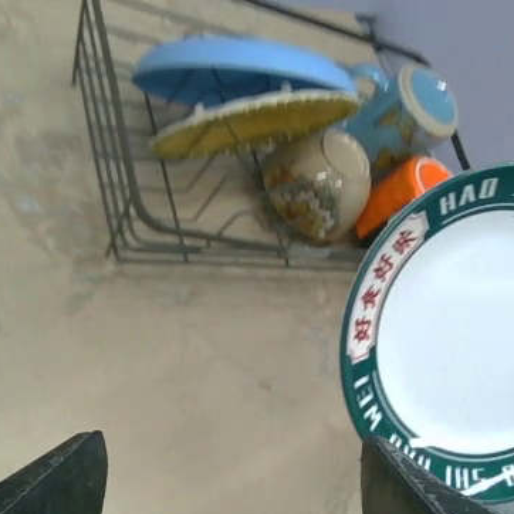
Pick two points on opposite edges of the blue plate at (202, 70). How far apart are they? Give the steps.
Real size ≈ 16.1 cm
Edges: (134, 76), (333, 62)
Size in pixels = sqrt((333 - 134)^2 + (76 - 62)^2) = 199 px
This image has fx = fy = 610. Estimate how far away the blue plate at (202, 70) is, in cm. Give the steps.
Distance = focal length * real size / size in pixels = 610 * 16.1 / 199 = 49.4 cm
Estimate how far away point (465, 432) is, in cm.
37.5
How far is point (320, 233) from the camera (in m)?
0.61
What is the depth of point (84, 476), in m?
0.13
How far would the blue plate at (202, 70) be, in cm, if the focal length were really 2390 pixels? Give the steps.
Distance = focal length * real size / size in pixels = 2390 * 16.1 / 199 = 193.4 cm
